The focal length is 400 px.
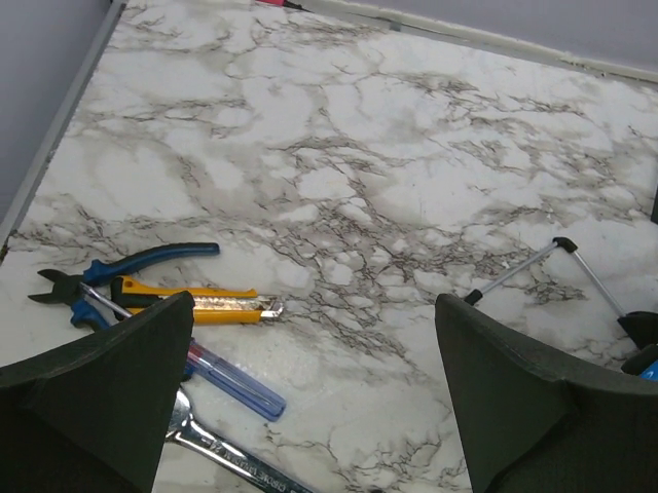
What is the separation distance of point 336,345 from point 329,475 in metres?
0.102

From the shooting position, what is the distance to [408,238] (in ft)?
1.333

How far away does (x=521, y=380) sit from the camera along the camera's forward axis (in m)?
0.082

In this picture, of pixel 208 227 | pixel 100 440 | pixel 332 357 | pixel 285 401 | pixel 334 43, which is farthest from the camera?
pixel 334 43

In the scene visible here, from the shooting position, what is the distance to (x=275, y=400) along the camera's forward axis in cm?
32.0

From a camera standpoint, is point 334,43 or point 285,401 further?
point 334,43

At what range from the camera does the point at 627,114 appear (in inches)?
20.55

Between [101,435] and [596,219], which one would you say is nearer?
[101,435]

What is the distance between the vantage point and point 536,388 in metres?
0.076

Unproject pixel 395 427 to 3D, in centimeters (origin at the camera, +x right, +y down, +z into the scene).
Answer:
(5.3, 14.8, 33.7)

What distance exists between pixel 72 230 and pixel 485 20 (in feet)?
1.827

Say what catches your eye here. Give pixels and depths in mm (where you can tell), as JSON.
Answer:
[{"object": "blue screwdriver", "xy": [231, 382], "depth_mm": 318}, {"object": "yellow utility knife", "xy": [198, 297]}]

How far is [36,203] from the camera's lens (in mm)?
366

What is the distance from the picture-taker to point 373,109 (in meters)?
0.464

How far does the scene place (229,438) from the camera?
0.316m

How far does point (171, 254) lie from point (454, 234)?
0.276 m

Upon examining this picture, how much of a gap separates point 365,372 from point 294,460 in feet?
0.298

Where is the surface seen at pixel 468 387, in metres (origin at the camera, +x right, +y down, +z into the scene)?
(0.039, 0.039, 0.114)
